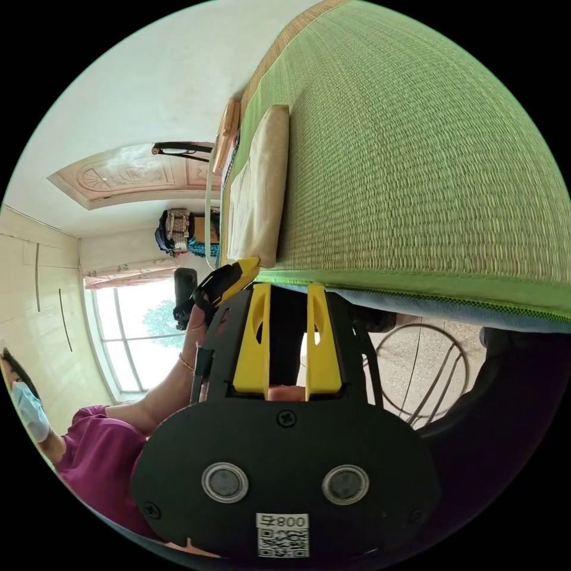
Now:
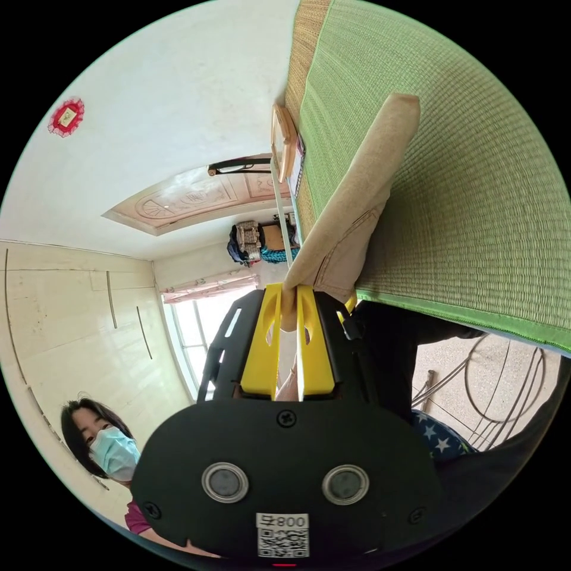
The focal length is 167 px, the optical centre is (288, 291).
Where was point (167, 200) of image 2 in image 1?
[107, 172]
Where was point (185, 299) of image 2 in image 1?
[106, 286]
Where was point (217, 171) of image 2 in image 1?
[161, 151]
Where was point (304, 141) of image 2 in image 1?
[240, 136]
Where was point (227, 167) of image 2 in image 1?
[171, 148]
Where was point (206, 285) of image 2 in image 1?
[128, 272]
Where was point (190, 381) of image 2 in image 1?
[110, 380]
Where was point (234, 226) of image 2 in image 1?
[165, 212]
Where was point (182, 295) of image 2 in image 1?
[104, 281]
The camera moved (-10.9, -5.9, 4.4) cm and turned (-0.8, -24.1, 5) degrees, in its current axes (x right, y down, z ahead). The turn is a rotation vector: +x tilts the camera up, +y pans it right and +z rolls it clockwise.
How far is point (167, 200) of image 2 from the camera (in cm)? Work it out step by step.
Same point in image 1: (107, 172)
Lens distortion: too large to triangulate
Depth by eye ≈ 145.7 cm
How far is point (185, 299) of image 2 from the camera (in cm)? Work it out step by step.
Same point in image 1: (106, 286)
Lens distortion: too large to triangulate
Depth by eye ≈ 332.9 cm
